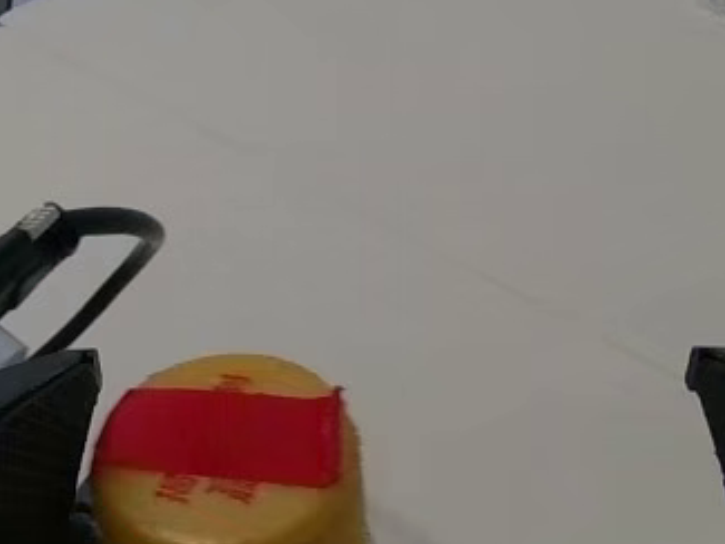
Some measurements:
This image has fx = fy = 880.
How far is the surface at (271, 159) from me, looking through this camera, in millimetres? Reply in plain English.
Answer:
In this image, the depth of the surface at (271, 159) is roughly 496 mm.
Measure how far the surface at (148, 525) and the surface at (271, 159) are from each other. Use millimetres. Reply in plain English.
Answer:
The real-world distance between the surface at (148, 525) and the surface at (271, 159) is approximately 421 mm.
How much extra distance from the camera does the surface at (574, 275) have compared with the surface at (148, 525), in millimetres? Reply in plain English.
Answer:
The difference in camera distance, the surface at (574, 275) minus the surface at (148, 525), is 318 mm.
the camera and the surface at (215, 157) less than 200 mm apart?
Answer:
No.
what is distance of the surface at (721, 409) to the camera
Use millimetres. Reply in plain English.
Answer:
The z-distance from the camera to the surface at (721, 409) is 100 mm.
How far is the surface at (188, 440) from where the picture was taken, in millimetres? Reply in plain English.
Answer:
The depth of the surface at (188, 440) is 92 mm.
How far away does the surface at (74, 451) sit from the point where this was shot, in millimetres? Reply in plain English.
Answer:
Measured from the camera, the surface at (74, 451) is 88 mm away.
